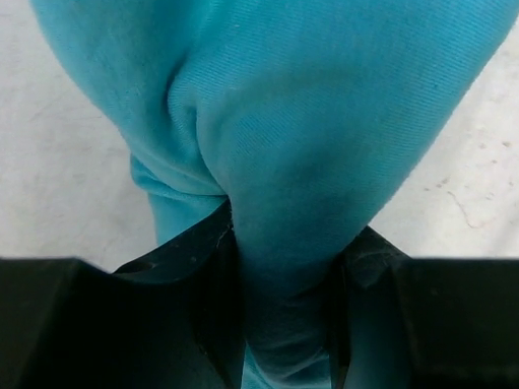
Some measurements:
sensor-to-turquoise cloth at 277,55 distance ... 7.7 cm.
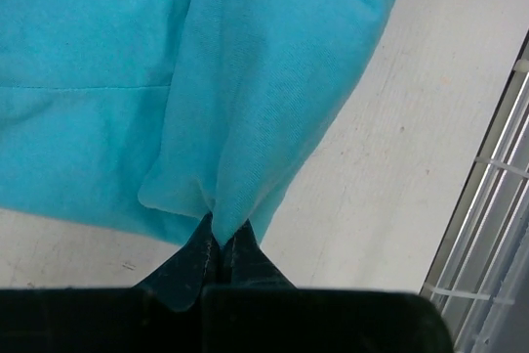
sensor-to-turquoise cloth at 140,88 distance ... 17.3 cm.
